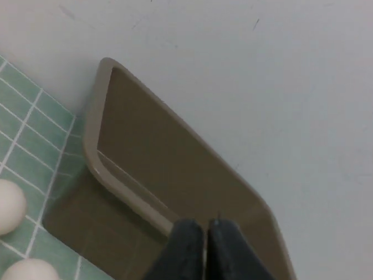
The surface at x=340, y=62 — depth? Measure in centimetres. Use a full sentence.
The surface at x=340, y=62 has a depth from the camera of 57.1 cm.
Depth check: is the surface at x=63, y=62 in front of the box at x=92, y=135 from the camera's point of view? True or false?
False.
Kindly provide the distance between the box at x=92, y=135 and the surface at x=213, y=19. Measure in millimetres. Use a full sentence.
Measured in 3D, the distance from the box at x=92, y=135 to the surface at x=213, y=19 is 221 mm.
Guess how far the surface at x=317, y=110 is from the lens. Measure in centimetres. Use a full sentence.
The surface at x=317, y=110 is at a depth of 60.2 cm.
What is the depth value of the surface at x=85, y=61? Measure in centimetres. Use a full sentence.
The surface at x=85, y=61 is at a depth of 54.8 cm.
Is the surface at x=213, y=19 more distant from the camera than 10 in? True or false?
True.
